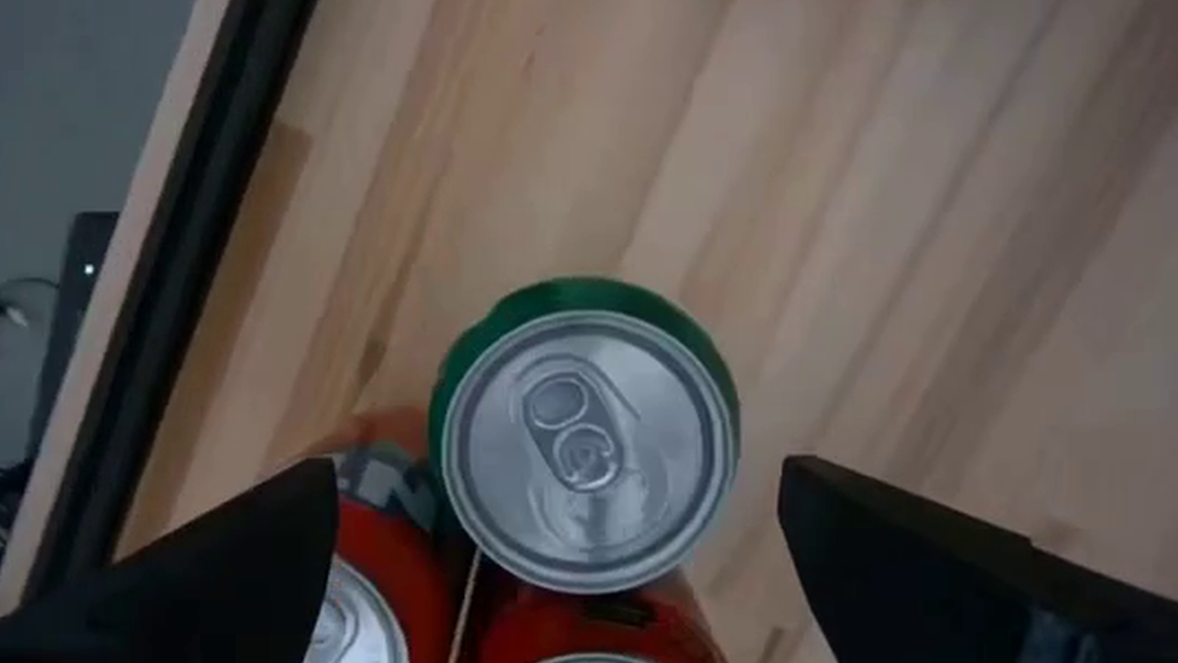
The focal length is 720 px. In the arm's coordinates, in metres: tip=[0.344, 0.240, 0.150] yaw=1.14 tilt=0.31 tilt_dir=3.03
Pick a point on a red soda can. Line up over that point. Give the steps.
Red soda can: at (386, 624)
Spot straight below the gripper: (555, 464)
Gap right in the image: about -0.034 m
Gap up in the image: about -0.034 m
Image right, in the arm's axes = (cos(yaw), sin(yaw)) = (cos(1.14), sin(1.14)) = (0.418, 0.909)
Image up, in the arm's axes = (-sin(yaw), cos(yaw)) = (-0.909, 0.418)
Move = gap right * image right + gap up * image up = -0.034 * (0.418, 0.909) + (-0.034) * (-0.909, 0.418) = (0.017, -0.045) m
Target = tip + move = (0.344, 0.240) + (0.017, -0.045) = (0.361, 0.195) m
Distance to move = sqrt(0.017^2 + (-0.045)^2) = 0.048 m
Lined up to begin with (within 0.02 m)? 0.048 >= 0.02, so no
